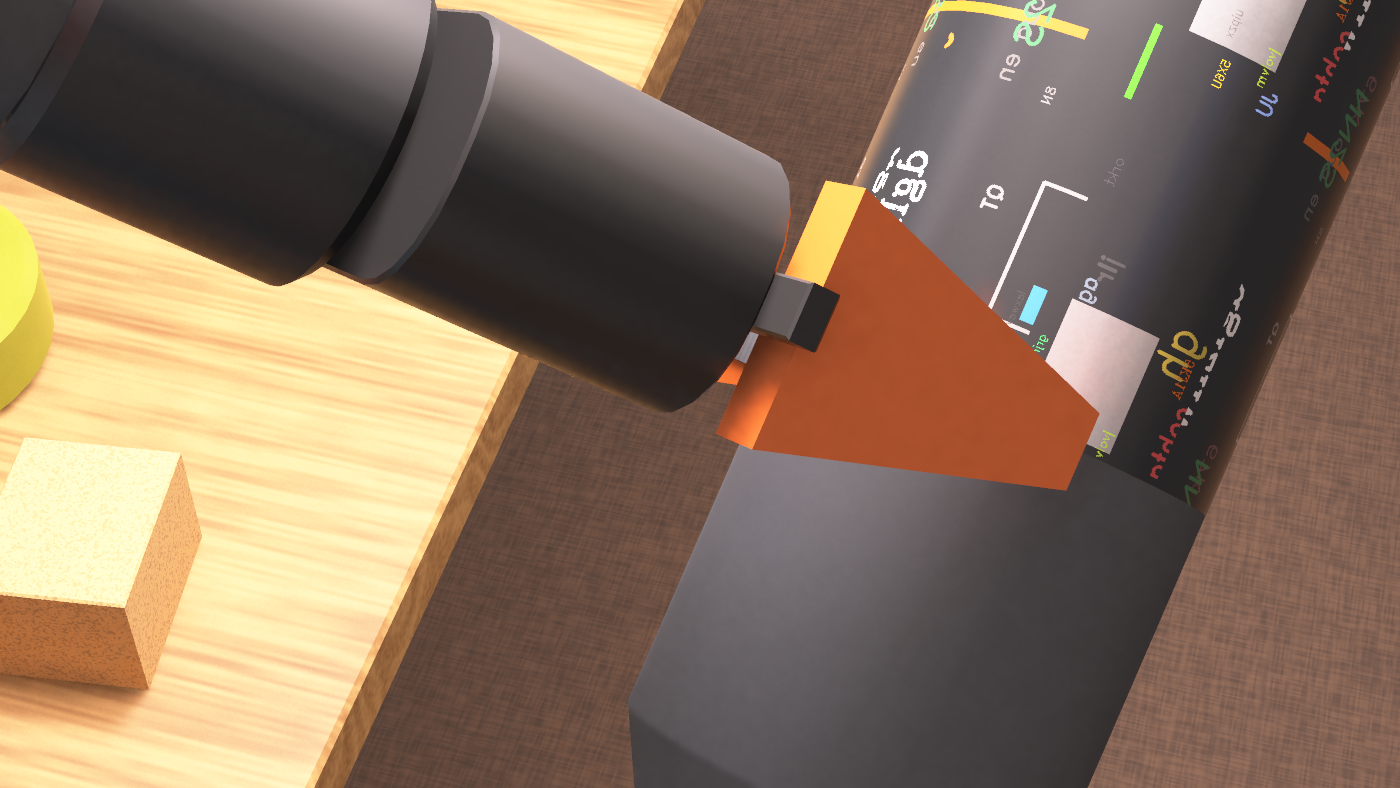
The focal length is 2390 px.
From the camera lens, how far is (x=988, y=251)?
1.400 ft

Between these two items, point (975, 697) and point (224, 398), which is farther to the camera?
point (224, 398)

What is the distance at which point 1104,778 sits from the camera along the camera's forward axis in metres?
1.667

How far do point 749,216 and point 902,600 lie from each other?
8.3 cm

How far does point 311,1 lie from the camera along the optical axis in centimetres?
37.0

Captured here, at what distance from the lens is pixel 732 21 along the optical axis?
2.222m

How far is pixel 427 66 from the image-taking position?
0.381 metres

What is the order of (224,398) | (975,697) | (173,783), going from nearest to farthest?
(975,697), (173,783), (224,398)

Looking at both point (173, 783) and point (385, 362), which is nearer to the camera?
point (173, 783)

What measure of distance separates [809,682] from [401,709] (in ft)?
4.318

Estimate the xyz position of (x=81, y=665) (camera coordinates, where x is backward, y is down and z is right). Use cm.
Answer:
(-75.3, 8.6, -19.5)

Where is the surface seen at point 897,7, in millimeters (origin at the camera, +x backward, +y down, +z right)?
(-2235, -362, 185)

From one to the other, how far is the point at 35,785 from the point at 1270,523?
4.129 feet

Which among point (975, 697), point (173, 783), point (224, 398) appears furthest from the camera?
point (224, 398)

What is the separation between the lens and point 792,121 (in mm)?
2129

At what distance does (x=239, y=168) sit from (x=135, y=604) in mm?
394

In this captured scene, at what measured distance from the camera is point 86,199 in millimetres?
379

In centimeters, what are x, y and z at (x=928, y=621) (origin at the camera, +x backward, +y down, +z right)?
(-42.2, 4.0, 4.0)

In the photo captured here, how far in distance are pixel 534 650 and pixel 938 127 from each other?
1.334 metres

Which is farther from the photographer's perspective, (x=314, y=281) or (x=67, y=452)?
(x=314, y=281)

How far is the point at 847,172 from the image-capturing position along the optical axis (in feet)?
6.836

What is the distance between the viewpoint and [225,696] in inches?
29.81

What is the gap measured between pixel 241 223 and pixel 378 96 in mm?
30
